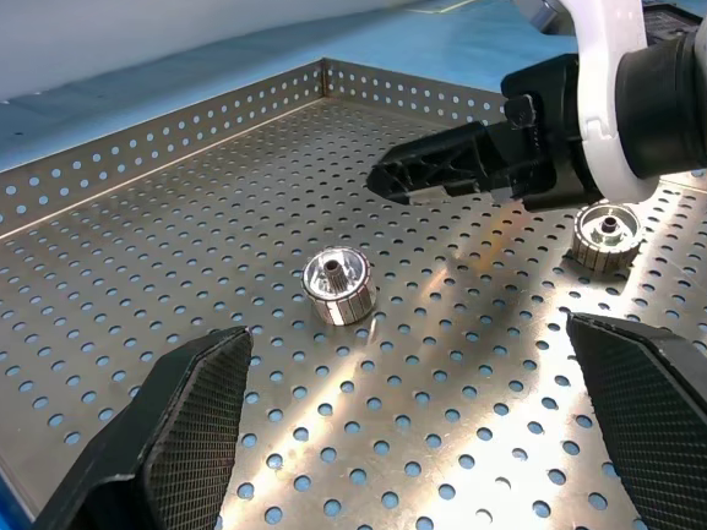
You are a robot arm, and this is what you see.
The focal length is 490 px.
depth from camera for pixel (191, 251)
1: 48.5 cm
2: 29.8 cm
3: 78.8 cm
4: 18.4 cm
2: 29.8 cm
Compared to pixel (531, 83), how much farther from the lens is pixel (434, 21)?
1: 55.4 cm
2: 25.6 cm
1: 55.4 cm
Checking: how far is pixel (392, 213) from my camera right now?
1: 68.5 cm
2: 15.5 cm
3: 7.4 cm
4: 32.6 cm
4: 32.6 cm
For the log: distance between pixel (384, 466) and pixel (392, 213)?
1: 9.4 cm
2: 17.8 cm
2: 17.8 cm
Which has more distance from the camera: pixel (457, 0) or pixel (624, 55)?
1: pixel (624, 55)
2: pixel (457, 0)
2: pixel (457, 0)
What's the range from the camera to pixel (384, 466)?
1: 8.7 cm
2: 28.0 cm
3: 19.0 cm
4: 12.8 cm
3: 19.0 cm
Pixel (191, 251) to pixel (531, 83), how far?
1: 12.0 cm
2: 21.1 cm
2: 21.1 cm
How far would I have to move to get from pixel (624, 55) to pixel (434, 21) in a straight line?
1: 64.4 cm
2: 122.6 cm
1: 64.4 cm
